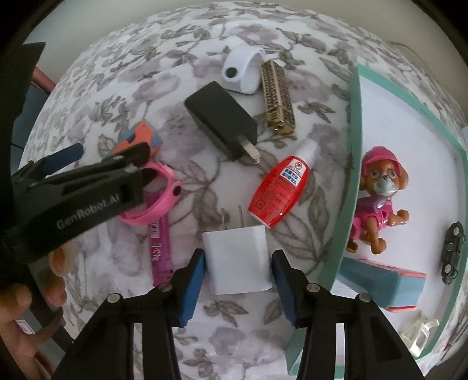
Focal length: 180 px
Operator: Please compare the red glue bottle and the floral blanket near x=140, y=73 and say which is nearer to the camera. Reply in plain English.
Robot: The red glue bottle is nearer the lens.
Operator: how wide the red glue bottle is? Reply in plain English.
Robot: About 0.026 meters across.
